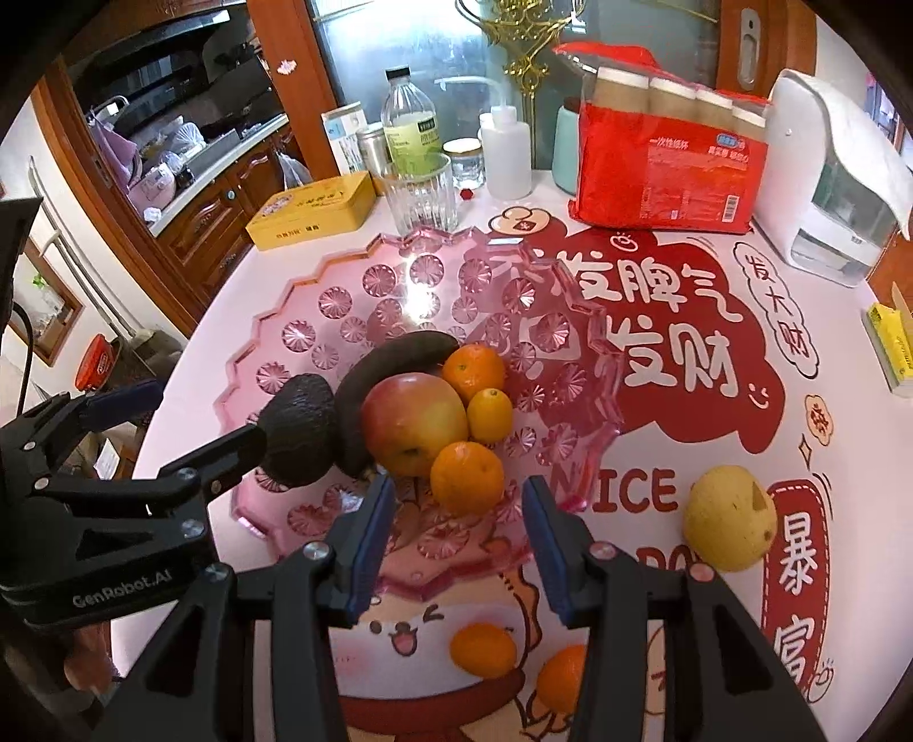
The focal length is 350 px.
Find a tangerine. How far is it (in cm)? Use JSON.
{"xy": [467, 475], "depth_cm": 17.5}
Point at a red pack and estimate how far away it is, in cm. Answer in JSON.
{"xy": [648, 171], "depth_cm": 28.1}
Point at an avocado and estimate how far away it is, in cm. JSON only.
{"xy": [299, 423], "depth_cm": 19.1}
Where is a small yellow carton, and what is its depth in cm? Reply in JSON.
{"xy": [337, 204], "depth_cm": 38.5}
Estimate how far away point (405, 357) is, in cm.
26.2
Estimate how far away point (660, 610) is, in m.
0.062
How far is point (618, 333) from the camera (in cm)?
28.3
